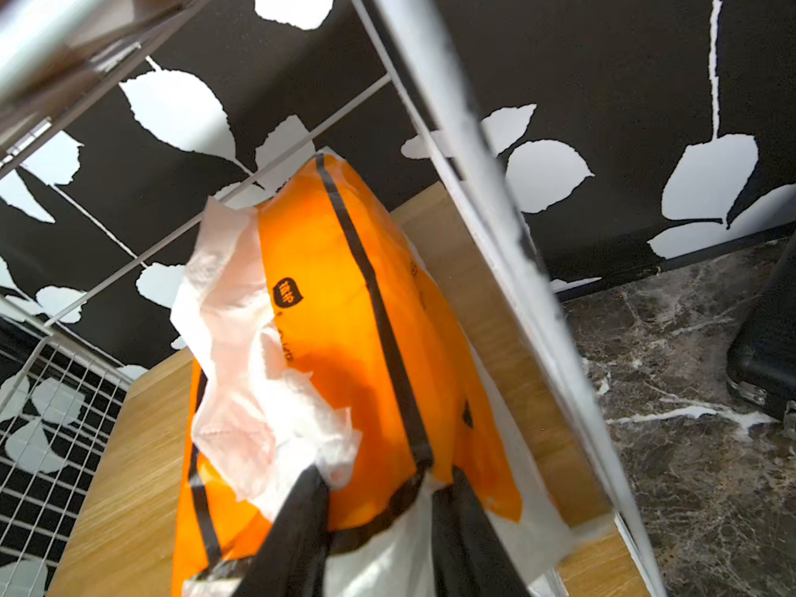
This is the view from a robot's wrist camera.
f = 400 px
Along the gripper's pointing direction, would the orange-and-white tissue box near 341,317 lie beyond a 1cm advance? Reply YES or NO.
YES
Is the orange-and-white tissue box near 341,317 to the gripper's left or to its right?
Left
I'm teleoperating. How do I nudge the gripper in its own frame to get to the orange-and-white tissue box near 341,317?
1.0cm to the left, 2.2cm up and 3.0cm forward
